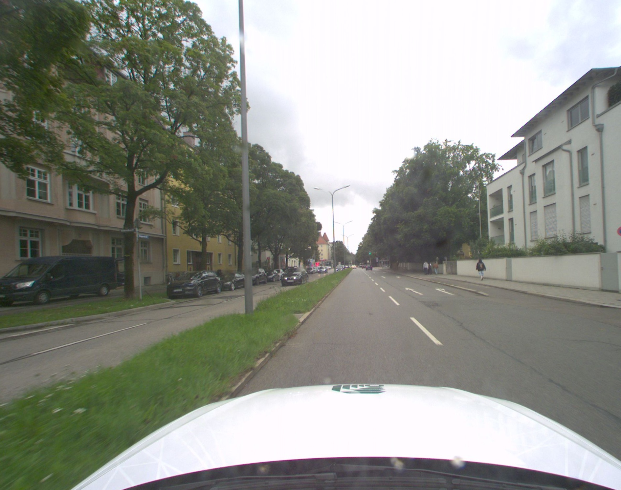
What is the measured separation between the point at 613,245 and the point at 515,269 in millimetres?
5252

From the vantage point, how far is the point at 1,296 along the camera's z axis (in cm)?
1671

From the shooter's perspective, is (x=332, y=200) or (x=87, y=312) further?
(x=332, y=200)

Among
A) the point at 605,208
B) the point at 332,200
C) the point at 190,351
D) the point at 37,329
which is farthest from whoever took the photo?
the point at 332,200

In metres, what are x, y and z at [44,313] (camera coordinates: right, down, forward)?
(-11.06, 2.91, 15.11)

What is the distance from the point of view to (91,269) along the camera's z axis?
2057 cm

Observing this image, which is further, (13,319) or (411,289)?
(411,289)

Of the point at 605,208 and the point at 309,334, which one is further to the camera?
the point at 605,208

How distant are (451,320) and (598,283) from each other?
32.3ft

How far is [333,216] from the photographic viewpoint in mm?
36415

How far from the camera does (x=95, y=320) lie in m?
12.8

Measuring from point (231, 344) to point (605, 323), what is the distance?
332 inches

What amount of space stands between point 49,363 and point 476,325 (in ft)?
28.3

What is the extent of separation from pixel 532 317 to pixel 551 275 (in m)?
10.4

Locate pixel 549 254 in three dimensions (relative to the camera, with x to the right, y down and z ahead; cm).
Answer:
(1351, 49, 1619)

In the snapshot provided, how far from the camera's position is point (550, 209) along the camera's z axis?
2004 centimetres

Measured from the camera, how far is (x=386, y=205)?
54.1 metres

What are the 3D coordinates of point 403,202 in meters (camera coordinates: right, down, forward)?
(14.31, -6.32, 46.92)

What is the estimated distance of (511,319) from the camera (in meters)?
7.73

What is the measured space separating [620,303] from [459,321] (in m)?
6.90

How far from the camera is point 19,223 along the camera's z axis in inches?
833

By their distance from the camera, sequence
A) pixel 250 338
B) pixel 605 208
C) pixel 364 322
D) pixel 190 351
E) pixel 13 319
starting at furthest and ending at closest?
pixel 605 208 > pixel 13 319 > pixel 364 322 > pixel 250 338 > pixel 190 351

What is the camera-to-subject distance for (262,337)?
18.0 feet
